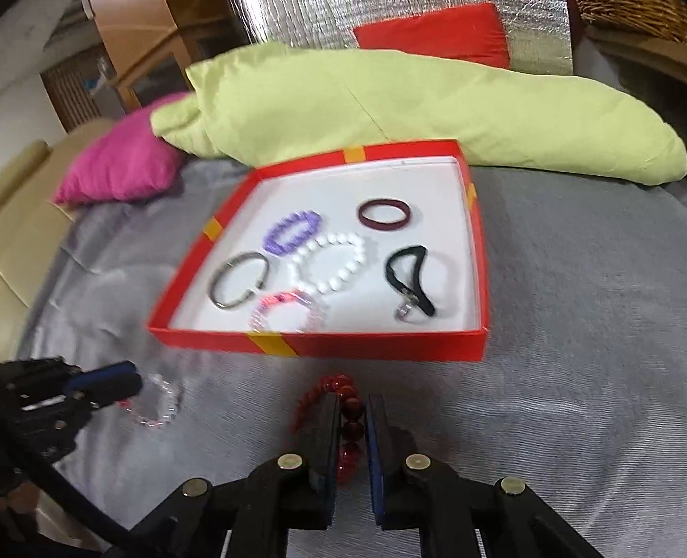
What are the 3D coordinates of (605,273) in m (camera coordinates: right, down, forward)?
(0.206, -0.013, 0.178)

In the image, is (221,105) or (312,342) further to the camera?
(221,105)

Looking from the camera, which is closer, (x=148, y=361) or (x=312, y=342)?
(x=312, y=342)

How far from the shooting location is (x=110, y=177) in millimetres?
520

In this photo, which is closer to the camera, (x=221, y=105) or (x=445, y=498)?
(x=445, y=498)

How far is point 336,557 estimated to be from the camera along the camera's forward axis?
10.5 centimetres

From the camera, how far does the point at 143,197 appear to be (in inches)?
22.49

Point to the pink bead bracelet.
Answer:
[154,402]

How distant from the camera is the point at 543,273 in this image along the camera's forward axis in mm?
194

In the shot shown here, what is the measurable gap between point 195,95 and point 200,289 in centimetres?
43.0

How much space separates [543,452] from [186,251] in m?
0.411

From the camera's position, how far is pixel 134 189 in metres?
0.529

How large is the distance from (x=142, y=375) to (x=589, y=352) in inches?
13.96

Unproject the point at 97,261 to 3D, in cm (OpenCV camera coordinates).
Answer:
(-53.9, -6.1, 52.0)

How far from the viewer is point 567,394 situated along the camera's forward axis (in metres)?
0.130

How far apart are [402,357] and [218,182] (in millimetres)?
502

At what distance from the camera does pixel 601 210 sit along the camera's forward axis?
0.746 feet

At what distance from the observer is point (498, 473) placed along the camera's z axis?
0.114 m
